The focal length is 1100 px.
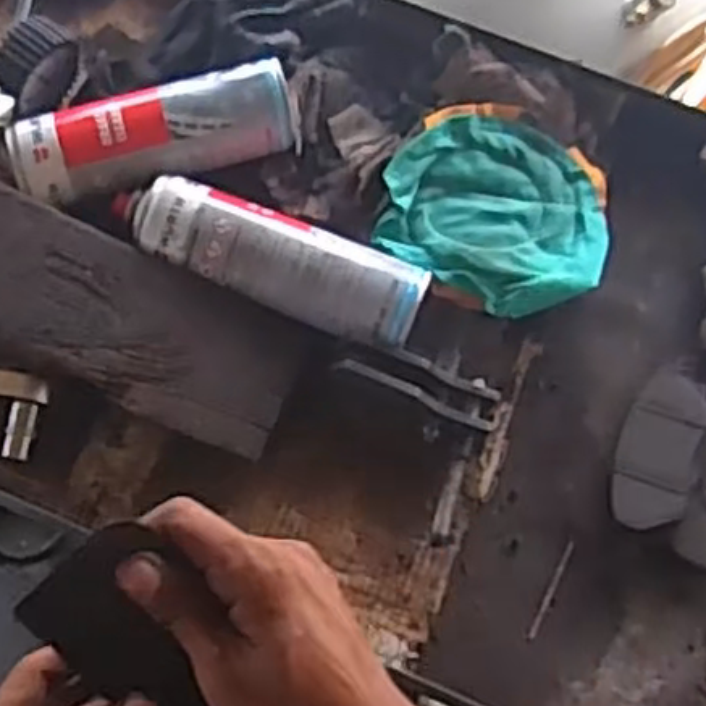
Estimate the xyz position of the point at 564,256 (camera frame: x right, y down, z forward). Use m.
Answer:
(0.146, -0.067, 0.774)

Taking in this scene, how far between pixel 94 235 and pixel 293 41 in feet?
0.725

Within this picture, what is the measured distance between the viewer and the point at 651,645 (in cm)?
72.4

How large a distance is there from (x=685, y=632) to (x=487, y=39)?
1.428 feet

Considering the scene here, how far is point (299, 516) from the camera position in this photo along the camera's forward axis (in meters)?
0.724

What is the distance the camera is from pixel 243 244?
0.716 metres

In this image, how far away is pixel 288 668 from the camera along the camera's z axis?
44.3 cm

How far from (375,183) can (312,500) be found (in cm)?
23.1

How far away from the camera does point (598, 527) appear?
743 millimetres

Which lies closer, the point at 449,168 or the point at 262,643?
the point at 262,643

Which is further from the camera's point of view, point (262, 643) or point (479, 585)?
point (479, 585)

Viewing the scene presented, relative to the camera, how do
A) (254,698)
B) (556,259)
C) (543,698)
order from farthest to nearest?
(556,259)
(543,698)
(254,698)

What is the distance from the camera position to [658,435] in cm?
75.1

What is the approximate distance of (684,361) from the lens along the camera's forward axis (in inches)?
30.54

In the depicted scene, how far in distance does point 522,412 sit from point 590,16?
0.429 metres

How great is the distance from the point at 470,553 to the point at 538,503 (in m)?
0.060

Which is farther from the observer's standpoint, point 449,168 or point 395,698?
point 449,168

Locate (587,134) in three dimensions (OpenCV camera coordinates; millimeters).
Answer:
(174, -162, 829)

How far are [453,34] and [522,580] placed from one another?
15.53 inches

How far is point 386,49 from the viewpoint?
83.5cm

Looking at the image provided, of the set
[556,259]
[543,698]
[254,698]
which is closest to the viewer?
[254,698]

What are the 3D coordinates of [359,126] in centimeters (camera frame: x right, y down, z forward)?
(0.4, -16.8, 81.5)

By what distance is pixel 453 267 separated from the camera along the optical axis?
29.72 inches
